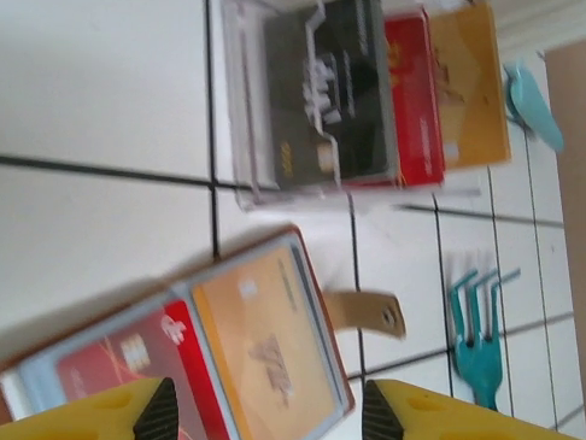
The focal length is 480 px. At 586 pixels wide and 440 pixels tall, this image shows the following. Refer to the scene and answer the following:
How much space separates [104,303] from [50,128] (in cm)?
6.6

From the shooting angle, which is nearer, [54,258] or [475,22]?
[54,258]

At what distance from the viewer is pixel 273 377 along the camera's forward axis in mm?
208

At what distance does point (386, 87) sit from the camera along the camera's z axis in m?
0.22

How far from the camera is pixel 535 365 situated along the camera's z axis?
0.45 metres

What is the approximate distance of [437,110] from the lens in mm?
237

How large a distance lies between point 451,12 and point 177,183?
0.567ft

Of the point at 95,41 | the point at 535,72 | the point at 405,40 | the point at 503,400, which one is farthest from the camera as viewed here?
the point at 535,72

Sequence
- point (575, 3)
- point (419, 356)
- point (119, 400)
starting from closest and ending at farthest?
point (119, 400) < point (419, 356) < point (575, 3)

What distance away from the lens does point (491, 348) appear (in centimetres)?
37.5

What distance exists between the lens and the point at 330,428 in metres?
0.23

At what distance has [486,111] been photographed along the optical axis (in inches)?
9.84

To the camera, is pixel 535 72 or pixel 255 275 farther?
pixel 535 72

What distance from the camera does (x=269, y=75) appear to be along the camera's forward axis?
23.8 centimetres

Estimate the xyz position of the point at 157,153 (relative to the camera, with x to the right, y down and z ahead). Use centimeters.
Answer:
(-5.6, -2.7, 19.4)

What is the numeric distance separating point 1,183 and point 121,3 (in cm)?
9.0

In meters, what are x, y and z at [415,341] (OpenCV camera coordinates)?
(0.079, 0.079, 0.314)

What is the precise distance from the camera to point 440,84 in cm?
25.6

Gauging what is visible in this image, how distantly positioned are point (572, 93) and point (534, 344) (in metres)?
0.33

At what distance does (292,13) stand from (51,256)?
159 millimetres

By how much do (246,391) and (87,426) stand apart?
135mm

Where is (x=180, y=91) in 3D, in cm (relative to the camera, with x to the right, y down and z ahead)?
(-4.9, -5.6, 20.6)

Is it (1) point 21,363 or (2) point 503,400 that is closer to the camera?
(1) point 21,363
